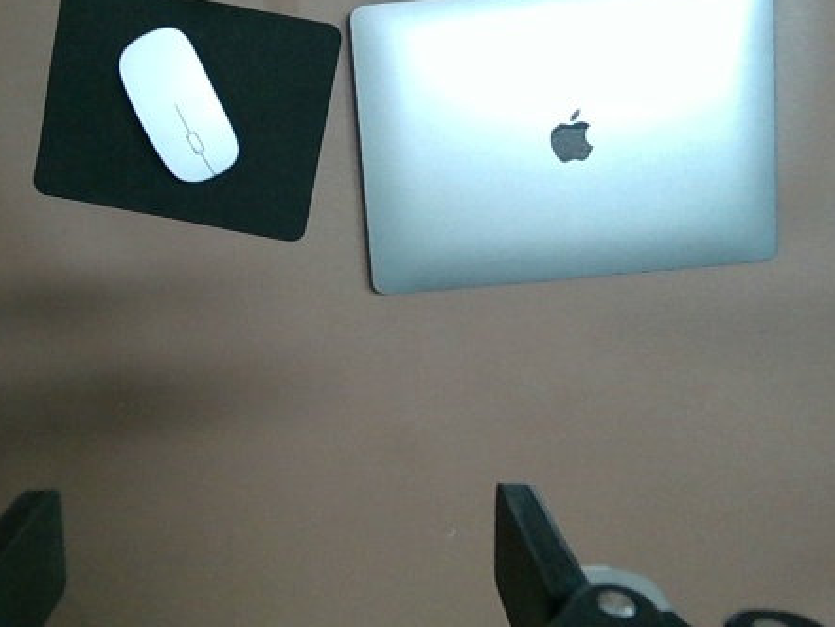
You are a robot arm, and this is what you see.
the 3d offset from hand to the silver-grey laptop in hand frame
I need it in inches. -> 7 inches to the right, 4 inches up and 15 inches forward, gripper frame.
